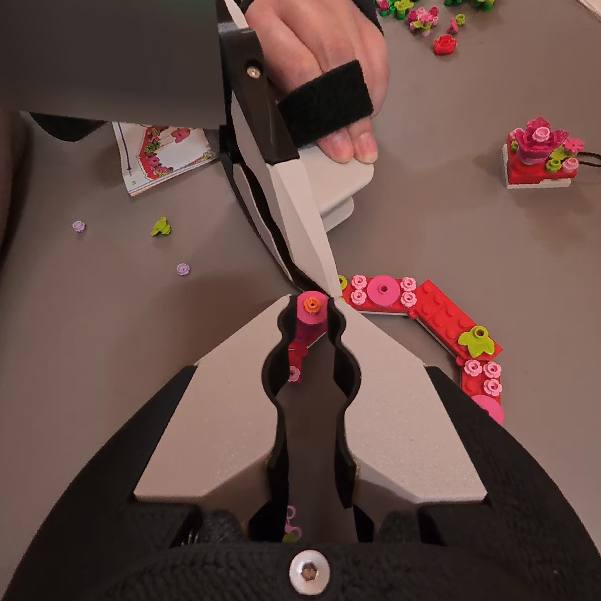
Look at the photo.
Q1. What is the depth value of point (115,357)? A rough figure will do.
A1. 20 centimeters

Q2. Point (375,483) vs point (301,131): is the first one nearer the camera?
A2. yes

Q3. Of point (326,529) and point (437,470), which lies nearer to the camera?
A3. point (437,470)

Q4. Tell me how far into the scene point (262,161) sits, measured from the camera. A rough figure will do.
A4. 16 centimeters

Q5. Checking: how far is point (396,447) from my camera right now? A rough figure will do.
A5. 7 centimeters

